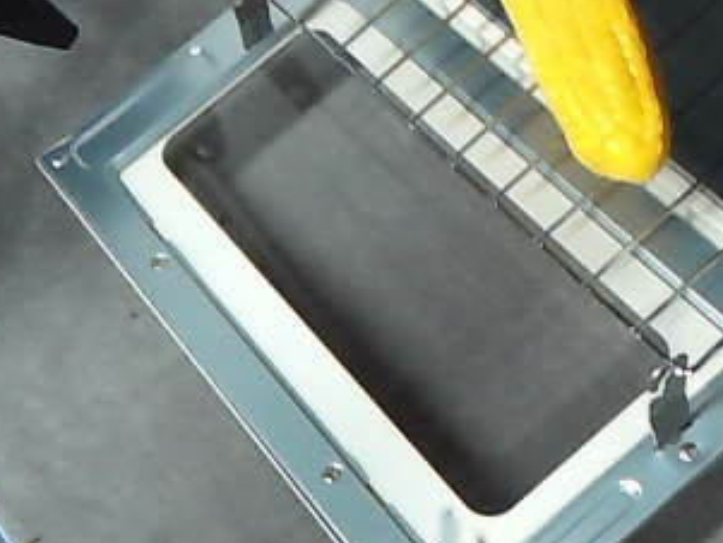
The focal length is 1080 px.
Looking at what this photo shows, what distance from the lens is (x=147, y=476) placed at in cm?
44.7

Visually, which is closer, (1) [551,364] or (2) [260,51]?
(1) [551,364]

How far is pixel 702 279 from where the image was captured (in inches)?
15.33

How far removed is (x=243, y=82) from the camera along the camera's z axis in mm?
529

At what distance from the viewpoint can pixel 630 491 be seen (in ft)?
1.225

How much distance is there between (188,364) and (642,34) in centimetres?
23.7

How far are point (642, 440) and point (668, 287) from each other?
60mm

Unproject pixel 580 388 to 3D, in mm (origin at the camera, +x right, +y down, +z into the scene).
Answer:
(83, 44, 404)

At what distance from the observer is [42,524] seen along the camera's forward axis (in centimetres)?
45.1

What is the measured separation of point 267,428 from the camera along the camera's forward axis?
16.13 inches

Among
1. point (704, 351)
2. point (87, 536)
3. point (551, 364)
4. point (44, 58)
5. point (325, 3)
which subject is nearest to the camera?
point (704, 351)

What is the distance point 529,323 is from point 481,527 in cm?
8.6

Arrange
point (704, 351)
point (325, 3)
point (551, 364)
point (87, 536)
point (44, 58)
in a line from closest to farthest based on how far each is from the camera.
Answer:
point (704, 351) < point (551, 364) < point (87, 536) < point (325, 3) < point (44, 58)

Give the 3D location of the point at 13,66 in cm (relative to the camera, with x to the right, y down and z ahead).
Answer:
(-17.5, -10.3, 58.1)

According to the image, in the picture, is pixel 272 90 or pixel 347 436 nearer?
pixel 347 436

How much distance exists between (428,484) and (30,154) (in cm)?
28.1

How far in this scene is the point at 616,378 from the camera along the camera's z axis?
40.1cm

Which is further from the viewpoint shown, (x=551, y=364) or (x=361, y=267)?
(x=361, y=267)

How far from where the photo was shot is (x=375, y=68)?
495mm

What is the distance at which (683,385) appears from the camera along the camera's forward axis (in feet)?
1.200

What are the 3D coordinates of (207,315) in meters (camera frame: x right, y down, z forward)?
(-0.060, 0.018, 0.433)

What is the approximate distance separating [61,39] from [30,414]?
171 millimetres
